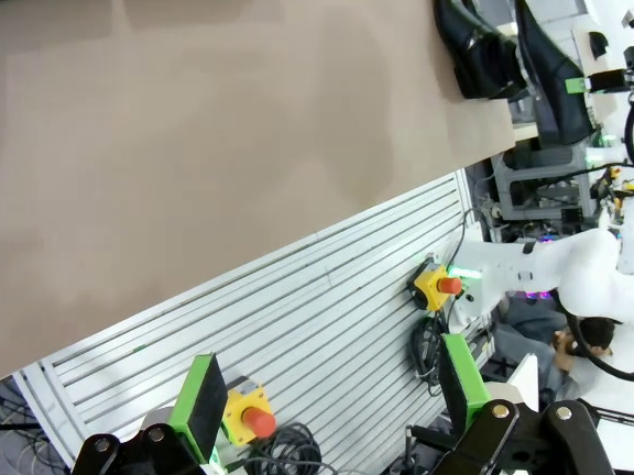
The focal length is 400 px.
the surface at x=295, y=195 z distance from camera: 49.9 cm
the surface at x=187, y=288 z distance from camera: 40.8 cm
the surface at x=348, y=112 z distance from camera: 55.7 cm
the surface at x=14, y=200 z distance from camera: 29.4 cm
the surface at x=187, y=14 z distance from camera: 39.8 cm
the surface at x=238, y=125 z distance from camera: 44.7 cm
